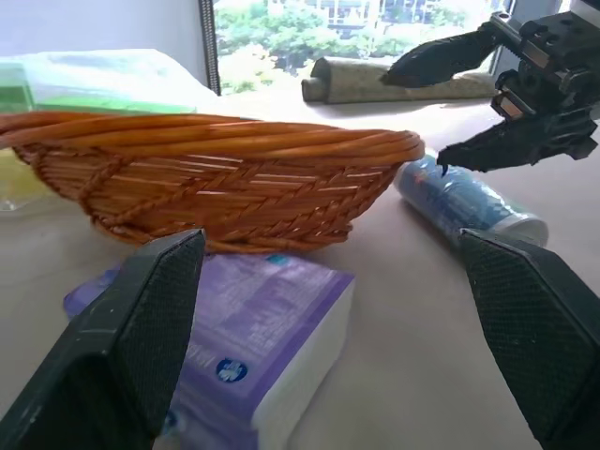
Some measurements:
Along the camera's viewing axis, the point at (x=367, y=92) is 68 cm out.
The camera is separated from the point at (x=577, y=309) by 6 cm.
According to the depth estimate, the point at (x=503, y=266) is 8 cm from the camera.
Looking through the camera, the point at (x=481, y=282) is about 9 cm away.
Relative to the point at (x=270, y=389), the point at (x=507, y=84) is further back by 11 cm.
